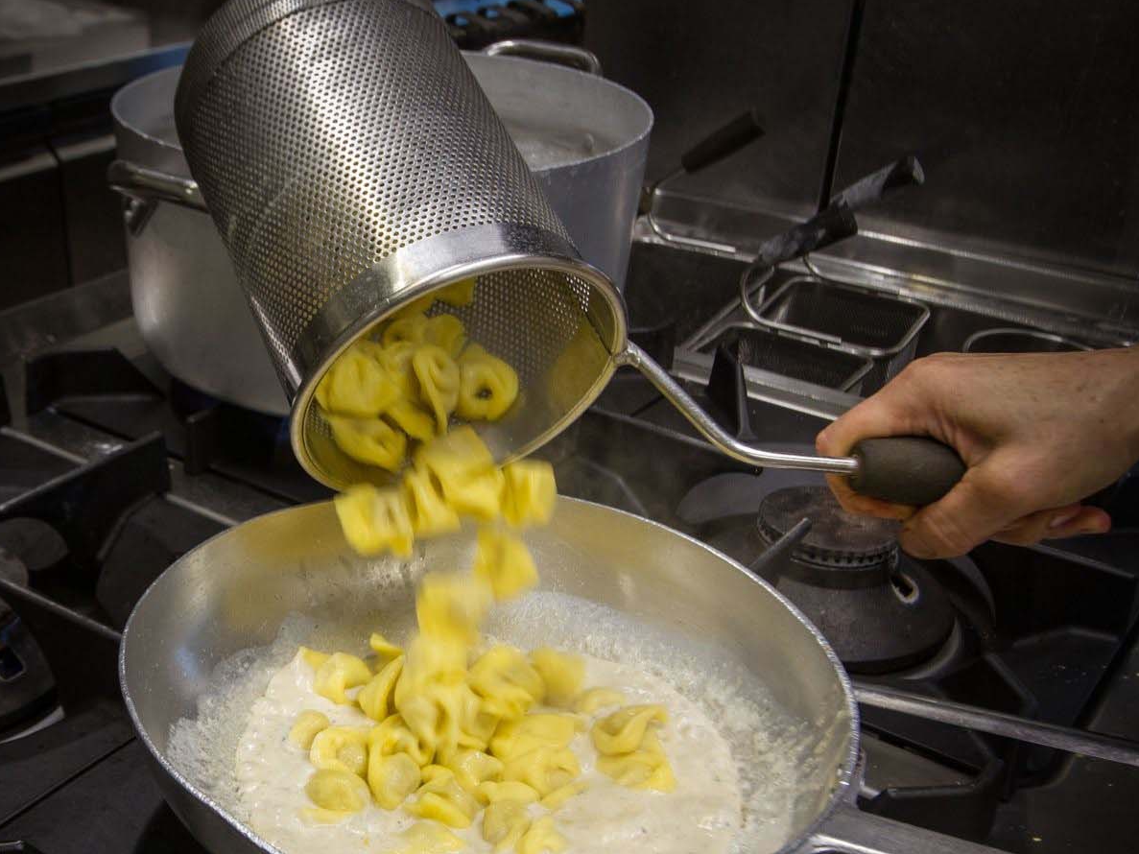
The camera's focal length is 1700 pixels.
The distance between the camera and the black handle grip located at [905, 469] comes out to 82.8 cm.
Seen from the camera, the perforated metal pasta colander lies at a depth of 72.2 cm.
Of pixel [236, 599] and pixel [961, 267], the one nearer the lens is pixel [236, 599].
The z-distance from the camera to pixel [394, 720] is 84.2 cm.
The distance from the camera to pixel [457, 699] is 82.6 cm.
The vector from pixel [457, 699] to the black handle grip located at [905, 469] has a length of 24.6 cm.
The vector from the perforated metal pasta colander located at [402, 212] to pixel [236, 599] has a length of 25.5 cm.
